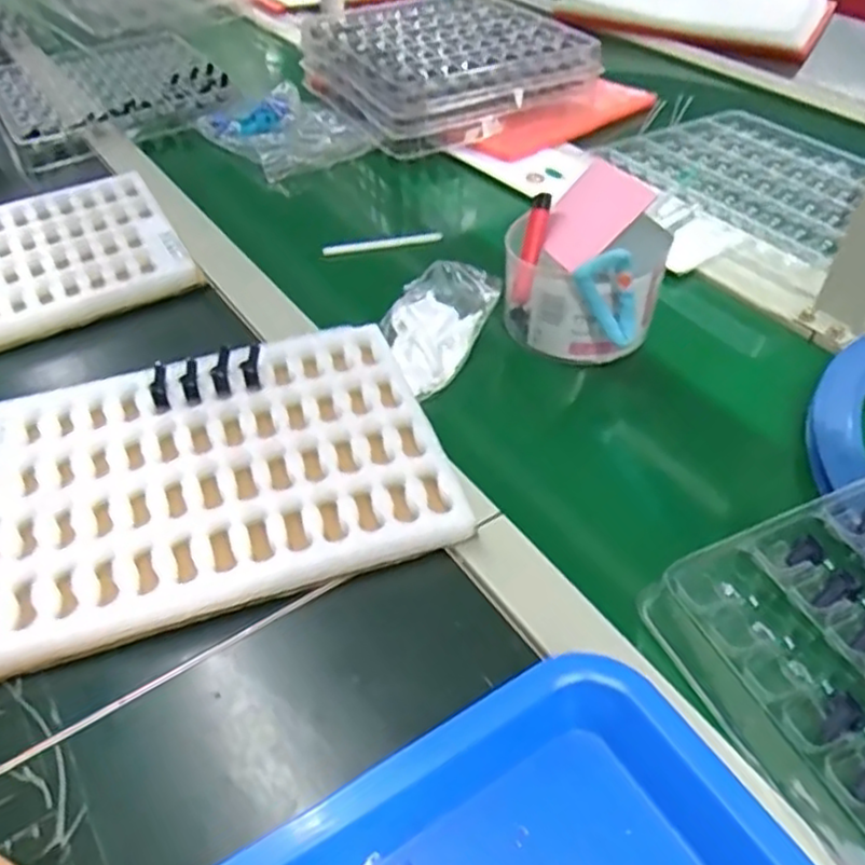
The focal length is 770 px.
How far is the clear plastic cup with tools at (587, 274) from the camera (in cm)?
56.4
